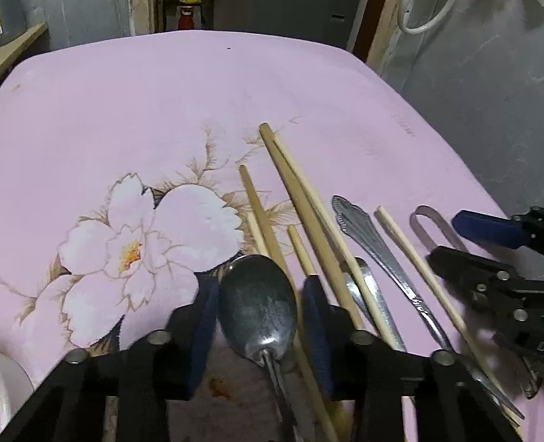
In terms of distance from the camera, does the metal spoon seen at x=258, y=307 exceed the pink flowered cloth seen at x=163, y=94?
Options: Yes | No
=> No
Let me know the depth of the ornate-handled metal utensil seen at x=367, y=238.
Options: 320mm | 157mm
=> 157mm
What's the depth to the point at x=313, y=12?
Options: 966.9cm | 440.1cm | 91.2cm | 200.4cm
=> 91.2cm
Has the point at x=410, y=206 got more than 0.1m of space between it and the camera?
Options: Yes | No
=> Yes
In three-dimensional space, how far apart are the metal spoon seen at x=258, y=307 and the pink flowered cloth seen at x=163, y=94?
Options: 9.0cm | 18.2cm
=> 18.2cm
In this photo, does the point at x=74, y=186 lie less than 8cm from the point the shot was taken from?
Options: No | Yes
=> No
